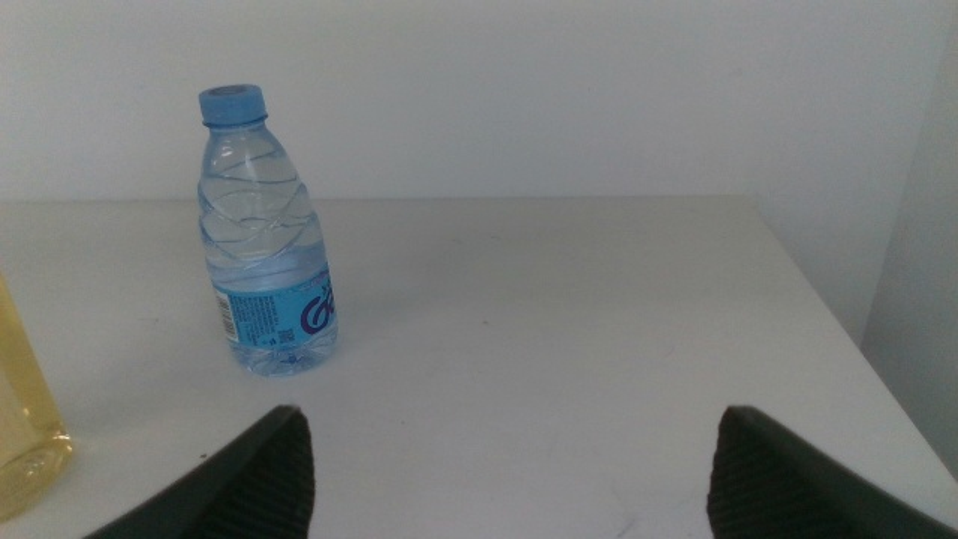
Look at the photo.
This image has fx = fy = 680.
(1) Give me the depth of the tea bottle at pixel (23, 404).
Solution: 12.5 inches
(2) How should I move, left or right, to get my gripper in line with the tea bottle at pixel (23, 404)?
Solution: left
